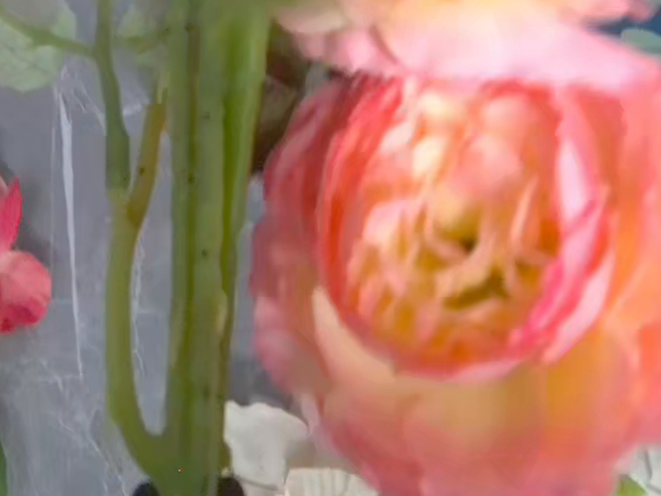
Depth reading at the surface at (143, 475) in millimetres? A rough figure will do. Number only. Answer: 285
how far is it the surface at (660, 34) to the surface at (143, 475)
Give it in millimetres. A rough figure will do. Number only. Answer: 385
Who's farther from the camera here, the surface at (660, 34) or the surface at (33, 408)? Answer: surface at (660, 34)
How far into the scene is the surface at (29, 486), counting from the camera in millimetres? A rough figure will do. Number only. Answer: 259
